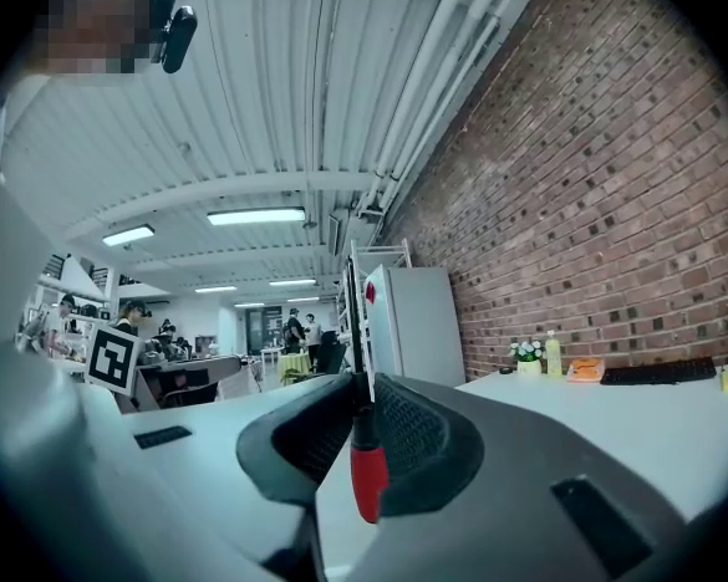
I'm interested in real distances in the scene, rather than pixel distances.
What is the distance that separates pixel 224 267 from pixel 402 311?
4.118 metres

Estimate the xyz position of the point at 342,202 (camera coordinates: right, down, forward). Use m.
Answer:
(-0.303, -1.265, 2.504)

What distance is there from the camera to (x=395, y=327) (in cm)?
115.6

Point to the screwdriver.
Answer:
(366, 468)

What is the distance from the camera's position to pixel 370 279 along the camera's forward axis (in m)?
1.447

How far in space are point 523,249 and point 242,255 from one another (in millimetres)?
4167

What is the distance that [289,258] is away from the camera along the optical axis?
3773 millimetres

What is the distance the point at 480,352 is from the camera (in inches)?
44.84

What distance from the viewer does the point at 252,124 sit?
1.199 m

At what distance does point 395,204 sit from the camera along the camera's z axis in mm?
2283

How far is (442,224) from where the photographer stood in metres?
1.436

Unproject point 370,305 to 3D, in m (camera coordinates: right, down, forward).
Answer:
(0.050, 0.116, 1.513)

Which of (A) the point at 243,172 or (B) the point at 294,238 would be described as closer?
(A) the point at 243,172

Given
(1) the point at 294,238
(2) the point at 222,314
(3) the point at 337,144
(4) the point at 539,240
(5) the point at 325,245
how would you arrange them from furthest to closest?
(2) the point at 222,314, (5) the point at 325,245, (1) the point at 294,238, (3) the point at 337,144, (4) the point at 539,240

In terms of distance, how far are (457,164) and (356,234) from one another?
6.079ft

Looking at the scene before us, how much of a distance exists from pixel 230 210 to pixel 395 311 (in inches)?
82.86

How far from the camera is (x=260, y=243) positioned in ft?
10.599

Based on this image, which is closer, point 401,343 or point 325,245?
point 401,343
